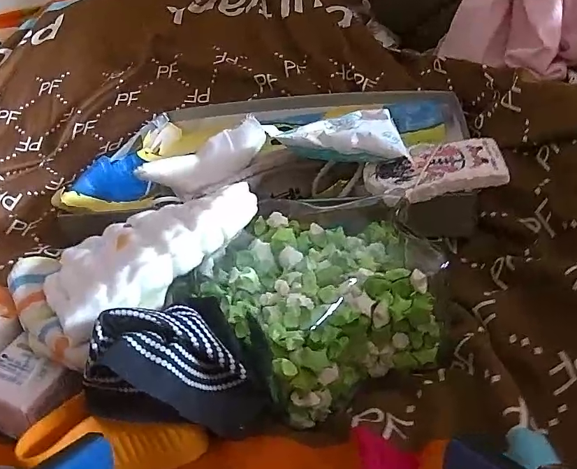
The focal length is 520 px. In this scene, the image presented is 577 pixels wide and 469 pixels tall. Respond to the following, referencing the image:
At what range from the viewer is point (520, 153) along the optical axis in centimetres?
39.6

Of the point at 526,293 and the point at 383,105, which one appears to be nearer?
the point at 526,293

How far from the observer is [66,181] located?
0.58m

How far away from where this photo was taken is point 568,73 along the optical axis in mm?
489

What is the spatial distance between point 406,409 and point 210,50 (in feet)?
1.96

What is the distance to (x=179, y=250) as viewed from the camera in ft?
0.85

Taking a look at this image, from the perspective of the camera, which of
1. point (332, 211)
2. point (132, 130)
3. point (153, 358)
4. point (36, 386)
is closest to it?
point (153, 358)

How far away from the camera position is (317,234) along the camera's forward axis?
1.046 ft

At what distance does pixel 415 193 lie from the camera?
1.101 feet

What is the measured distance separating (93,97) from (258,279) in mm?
490

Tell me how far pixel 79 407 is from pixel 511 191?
330 millimetres

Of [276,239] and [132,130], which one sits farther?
[132,130]

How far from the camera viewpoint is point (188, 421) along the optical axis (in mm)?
226

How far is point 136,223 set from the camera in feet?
0.99

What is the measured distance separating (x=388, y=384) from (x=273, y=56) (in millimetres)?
543

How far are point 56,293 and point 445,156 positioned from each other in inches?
10.74

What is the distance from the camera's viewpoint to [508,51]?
1.678ft

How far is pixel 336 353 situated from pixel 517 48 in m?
0.44

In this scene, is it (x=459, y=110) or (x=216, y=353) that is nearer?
(x=216, y=353)

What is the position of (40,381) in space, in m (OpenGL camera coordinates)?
(-0.136, -0.077, -0.252)

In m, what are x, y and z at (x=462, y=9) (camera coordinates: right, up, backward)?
(0.208, 0.280, -0.567)

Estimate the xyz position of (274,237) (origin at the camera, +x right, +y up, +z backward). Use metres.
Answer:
(-0.009, -0.002, -0.318)

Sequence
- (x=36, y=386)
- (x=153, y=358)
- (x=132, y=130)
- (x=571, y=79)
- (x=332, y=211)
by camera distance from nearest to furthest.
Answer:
(x=153, y=358), (x=36, y=386), (x=332, y=211), (x=571, y=79), (x=132, y=130)
